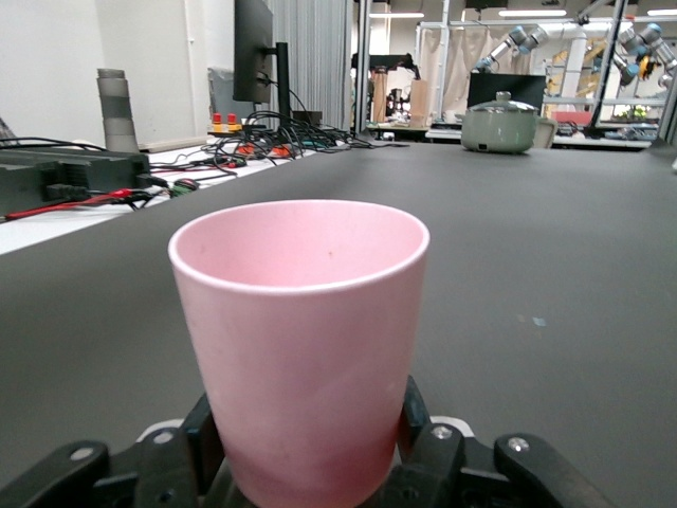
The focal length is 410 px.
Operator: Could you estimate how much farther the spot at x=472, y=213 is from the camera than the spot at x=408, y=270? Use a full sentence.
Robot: The spot at x=472, y=213 is more remote from the camera than the spot at x=408, y=270 by 17.6 inches.
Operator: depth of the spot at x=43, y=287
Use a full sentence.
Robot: Looking through the camera, the spot at x=43, y=287 is about 11.5 inches away.
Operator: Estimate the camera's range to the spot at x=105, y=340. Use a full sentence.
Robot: Measured from the camera, the spot at x=105, y=340 is 9.0 inches away.
